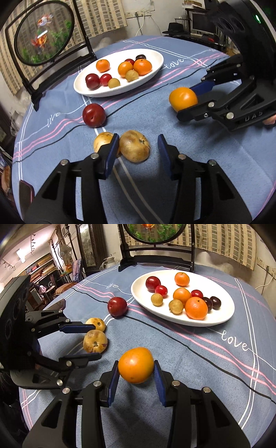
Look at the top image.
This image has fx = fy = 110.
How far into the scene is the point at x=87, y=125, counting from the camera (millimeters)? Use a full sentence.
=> The point at x=87, y=125 lies at roughly 164 mm from the camera.
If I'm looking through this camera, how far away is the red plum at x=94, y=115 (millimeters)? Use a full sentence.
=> The red plum at x=94, y=115 is at a depth of 158 mm.
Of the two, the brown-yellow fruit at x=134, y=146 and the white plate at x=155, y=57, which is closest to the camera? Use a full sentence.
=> Of the two, the brown-yellow fruit at x=134, y=146 and the white plate at x=155, y=57, the one nearest the camera is the brown-yellow fruit.
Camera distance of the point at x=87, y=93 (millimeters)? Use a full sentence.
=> In camera coordinates, the point at x=87, y=93 has a depth of 191 mm.
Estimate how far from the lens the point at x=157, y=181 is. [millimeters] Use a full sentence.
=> The point at x=157, y=181 lies at roughly 102 mm from the camera.
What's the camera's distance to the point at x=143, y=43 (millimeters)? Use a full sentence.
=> The depth of the point at x=143, y=43 is 437 mm.
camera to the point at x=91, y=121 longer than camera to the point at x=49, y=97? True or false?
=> False
